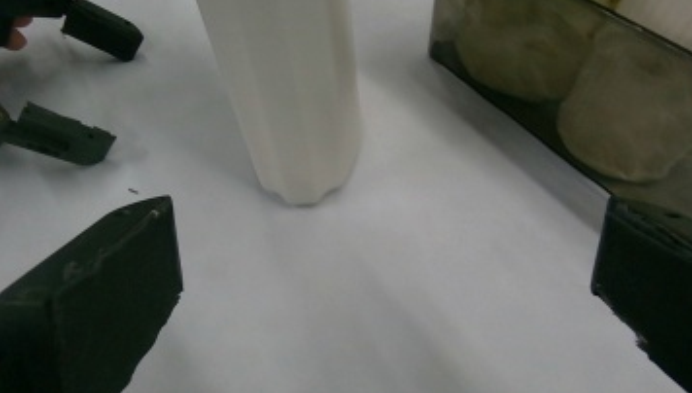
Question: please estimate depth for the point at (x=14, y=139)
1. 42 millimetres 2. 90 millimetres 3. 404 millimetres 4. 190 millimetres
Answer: 4.

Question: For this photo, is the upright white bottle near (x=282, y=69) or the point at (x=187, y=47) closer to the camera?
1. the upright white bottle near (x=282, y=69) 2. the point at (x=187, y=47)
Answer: 1.

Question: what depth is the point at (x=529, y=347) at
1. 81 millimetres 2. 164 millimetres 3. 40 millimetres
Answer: 2.

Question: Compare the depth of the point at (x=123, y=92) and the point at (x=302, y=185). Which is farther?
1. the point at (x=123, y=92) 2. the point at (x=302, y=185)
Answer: 1.

